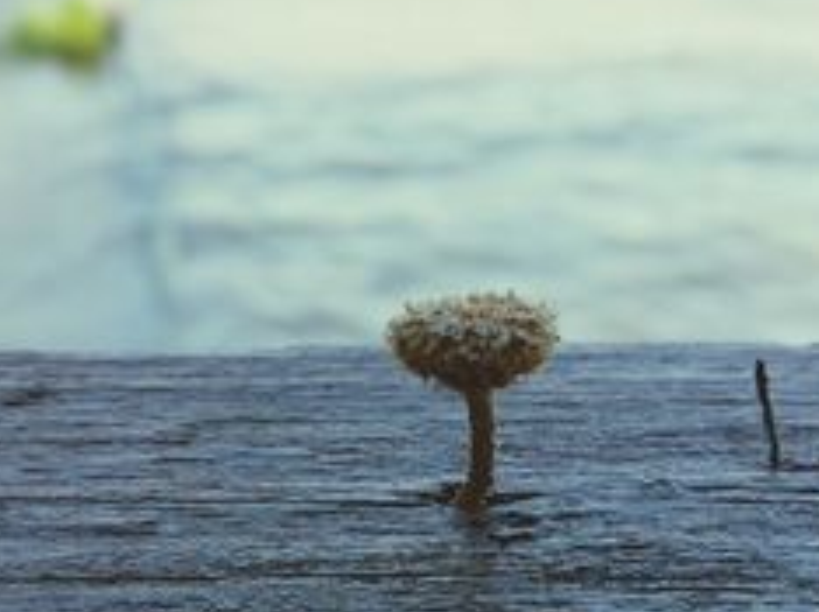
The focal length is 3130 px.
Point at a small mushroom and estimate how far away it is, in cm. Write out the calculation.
Position in the image: (474, 361)
Endpoints: (474, 295), (477, 508)
Apparent span = sqrt((477 - 474)**2 + (508 - 295)**2) = 213 px
Actual span ~ 2.5 cm
Depth = focal length * actual span / apparent span = 3130 * 2.5 / 213 = 36.7 cm
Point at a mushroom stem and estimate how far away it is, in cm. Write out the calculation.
Position in the image: (477, 449)
Endpoints: (474, 508), (481, 389)
Apparent span = sqrt((481 - 474)**2 + (508 - 389)**2) = 119 px
Actual span ~ 1.4 cm
Depth = focal length * actual span / apparent span = 3130 * 1.4 / 119 = 36.8 cm
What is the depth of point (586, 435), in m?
0.40
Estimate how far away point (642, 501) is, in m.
0.38
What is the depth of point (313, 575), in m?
0.35
